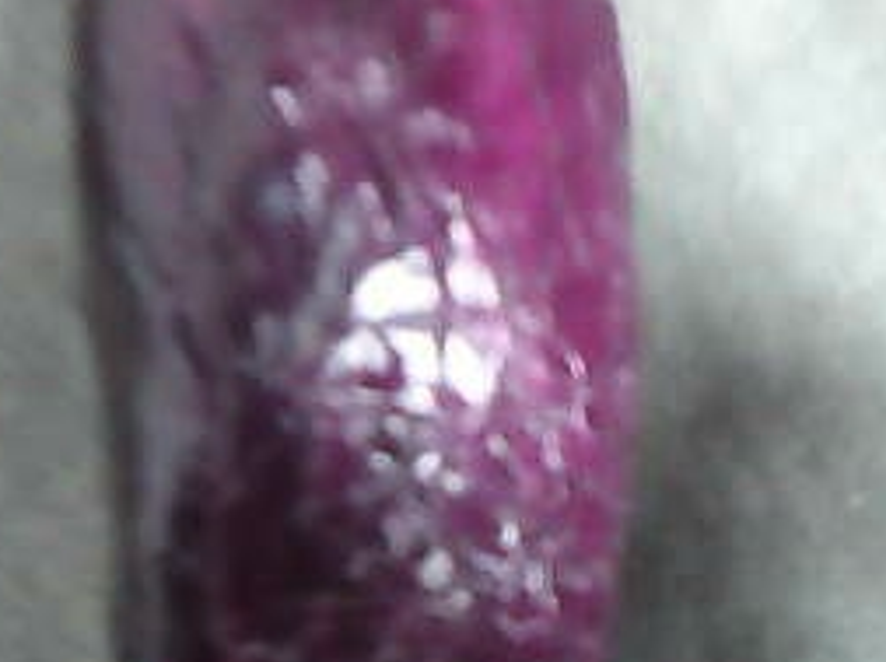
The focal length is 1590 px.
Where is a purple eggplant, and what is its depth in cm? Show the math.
Location: (362, 103)
Edges: (125, 528), (625, 506)
Size in pixels = √((625 − 125)² + (528 − 506)²) = 500 px
Physical size ≈ 3.5 cm
Distance from the camera = focal length × physical size ÷ size in pixels = 1590 × 3.5 ÷ 500 = 11.1 cm
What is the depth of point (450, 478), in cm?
10.4
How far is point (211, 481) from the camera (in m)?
0.10
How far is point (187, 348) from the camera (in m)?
0.10
